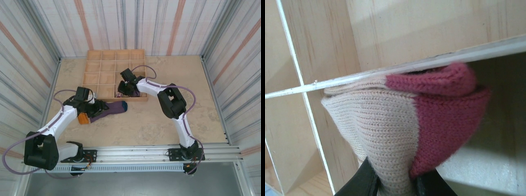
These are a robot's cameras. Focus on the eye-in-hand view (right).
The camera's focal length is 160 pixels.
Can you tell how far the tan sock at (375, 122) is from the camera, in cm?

6.5 cm.

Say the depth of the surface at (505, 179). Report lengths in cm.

8.7 cm.

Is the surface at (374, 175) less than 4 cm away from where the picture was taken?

No.

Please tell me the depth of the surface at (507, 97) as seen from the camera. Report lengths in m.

0.078 m.

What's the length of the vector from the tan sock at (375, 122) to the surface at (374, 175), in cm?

2.1 cm.

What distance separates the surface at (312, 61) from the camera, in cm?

9.9 cm.

